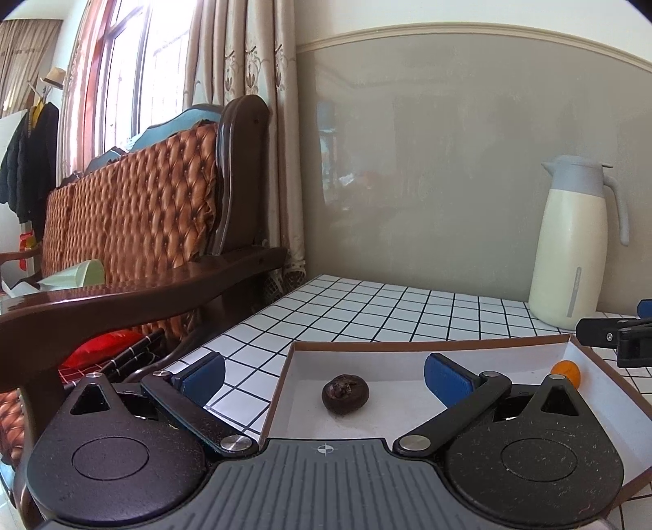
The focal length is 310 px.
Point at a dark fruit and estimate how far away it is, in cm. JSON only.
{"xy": [345, 395], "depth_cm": 25.0}
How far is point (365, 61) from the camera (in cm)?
52.7
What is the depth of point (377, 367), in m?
0.292
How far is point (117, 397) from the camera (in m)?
0.069
